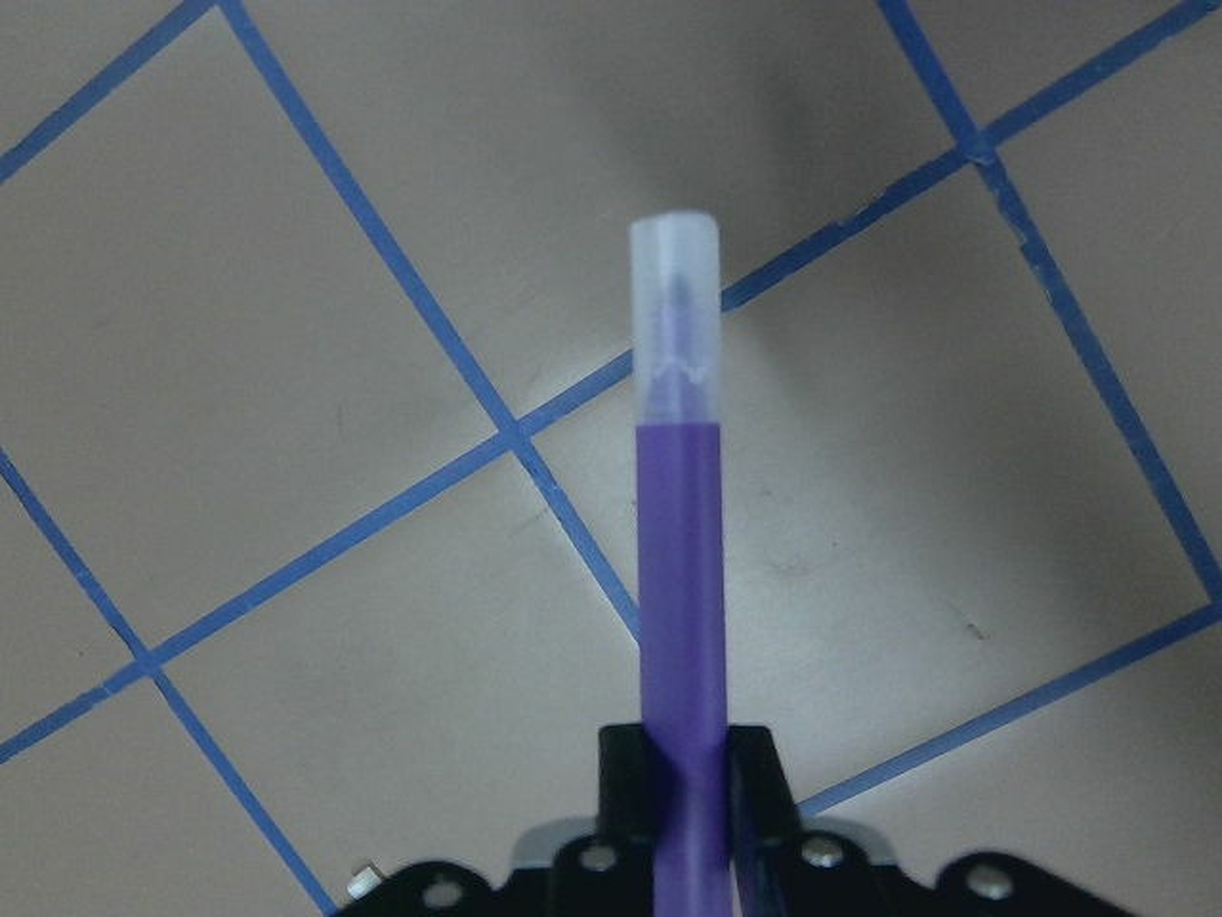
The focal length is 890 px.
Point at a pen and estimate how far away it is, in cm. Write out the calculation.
Location: (676, 272)
Edge pixels: (638, 565), (722, 563)
Apparent size = √((722 − 638)² + (565 − 563)²) = 84 px
Real size ≈ 1.5 cm
Depth = focal length × real size / apparent size = 890 × 1.5 / 84 = 15.9 cm
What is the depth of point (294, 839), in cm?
49.3
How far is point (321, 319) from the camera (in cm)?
42.6
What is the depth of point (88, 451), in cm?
45.6
